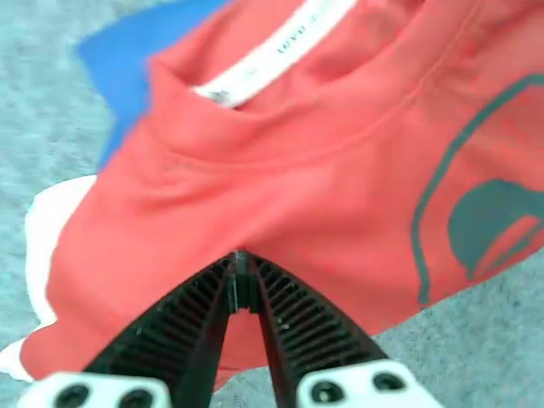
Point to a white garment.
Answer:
[51,221]

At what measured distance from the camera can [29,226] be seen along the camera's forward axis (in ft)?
0.695

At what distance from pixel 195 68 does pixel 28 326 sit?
0.616 ft

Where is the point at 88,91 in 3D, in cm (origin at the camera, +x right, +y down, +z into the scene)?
(-8.6, -5.4, 19.3)

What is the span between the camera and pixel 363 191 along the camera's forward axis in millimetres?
156

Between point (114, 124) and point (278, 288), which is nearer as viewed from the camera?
point (278, 288)

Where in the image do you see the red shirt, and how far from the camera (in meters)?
(340, 170), 0.153 meters

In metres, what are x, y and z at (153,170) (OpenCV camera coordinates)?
(-0.046, -0.012, 0.165)

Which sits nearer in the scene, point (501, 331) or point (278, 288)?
point (278, 288)

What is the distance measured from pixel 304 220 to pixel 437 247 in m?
0.061

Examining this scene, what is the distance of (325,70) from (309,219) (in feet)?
0.195

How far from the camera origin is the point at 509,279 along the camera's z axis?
22.4 cm

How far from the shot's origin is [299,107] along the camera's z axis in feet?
0.502

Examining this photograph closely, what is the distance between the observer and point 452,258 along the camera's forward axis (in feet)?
0.558

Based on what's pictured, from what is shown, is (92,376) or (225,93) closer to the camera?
(92,376)

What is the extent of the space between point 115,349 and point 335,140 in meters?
0.108

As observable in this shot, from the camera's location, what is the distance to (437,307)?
23.0cm

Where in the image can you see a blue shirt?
[120, 59]

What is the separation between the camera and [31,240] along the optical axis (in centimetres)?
21.3

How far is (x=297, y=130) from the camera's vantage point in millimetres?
155
